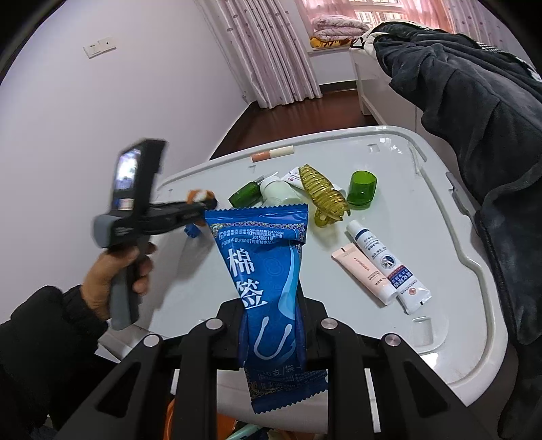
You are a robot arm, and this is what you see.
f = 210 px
**Question:** At what distance from the camera does the spot at pixel (x=377, y=306) appear?
**Answer:** 17 cm

**Question:** Depth of the spot at pixel (x=318, y=220) from the viewer?
**Answer:** 25 cm

**Question:** How long would a straight line from the spot at pixel (x=366, y=306) to the spot at pixel (x=193, y=255) be?
**Answer:** 24 cm

**Question:** Compare the depth of the spot at pixel (x=193, y=255) and the spot at pixel (x=219, y=70); which is closer to the camera?
**Answer:** The spot at pixel (x=193, y=255)

